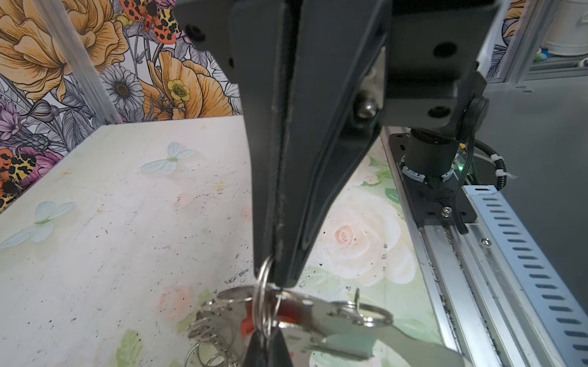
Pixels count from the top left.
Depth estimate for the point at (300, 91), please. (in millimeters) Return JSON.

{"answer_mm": 73}

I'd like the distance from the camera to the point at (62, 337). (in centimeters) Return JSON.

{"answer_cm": 27.3}

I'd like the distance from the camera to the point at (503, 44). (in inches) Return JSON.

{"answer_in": 23.7}

